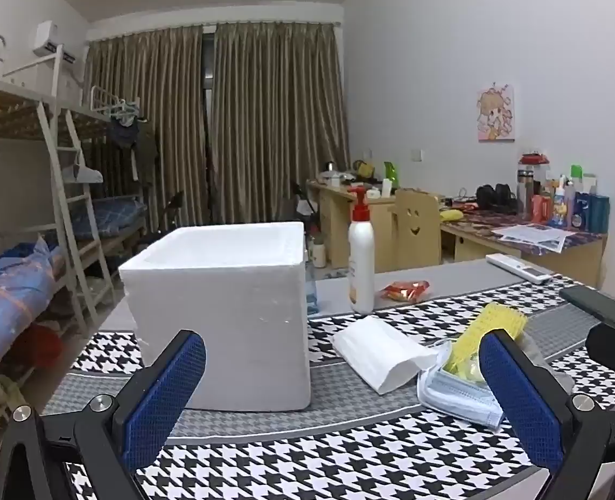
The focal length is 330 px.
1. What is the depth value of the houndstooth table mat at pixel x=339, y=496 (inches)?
About 8.1 in from the camera.
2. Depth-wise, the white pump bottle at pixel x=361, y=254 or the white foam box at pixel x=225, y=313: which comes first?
The white foam box is closer.
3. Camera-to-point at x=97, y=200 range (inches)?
Roughly 125.7 in from the viewpoint.
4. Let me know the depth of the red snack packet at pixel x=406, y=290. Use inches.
Around 21.5 in.
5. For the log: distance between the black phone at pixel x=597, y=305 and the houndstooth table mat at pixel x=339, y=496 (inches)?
Just about 20.5 in.
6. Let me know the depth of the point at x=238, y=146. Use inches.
Looks like 145.6 in.
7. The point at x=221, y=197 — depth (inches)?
149.2 in.
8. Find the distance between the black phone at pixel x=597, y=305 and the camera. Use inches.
Around 15.8 in.
